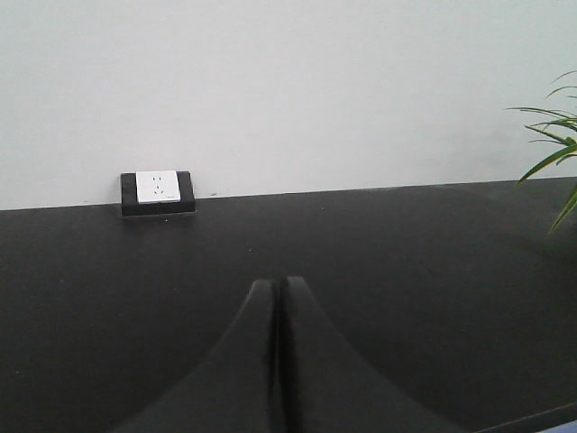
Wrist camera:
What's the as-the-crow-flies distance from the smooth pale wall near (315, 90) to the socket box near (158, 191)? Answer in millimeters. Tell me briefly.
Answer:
About 419 millimetres apart.
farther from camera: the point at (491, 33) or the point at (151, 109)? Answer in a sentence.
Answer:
The point at (491, 33) is farther.
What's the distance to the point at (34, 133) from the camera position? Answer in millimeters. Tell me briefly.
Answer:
Roughly 871 millimetres.
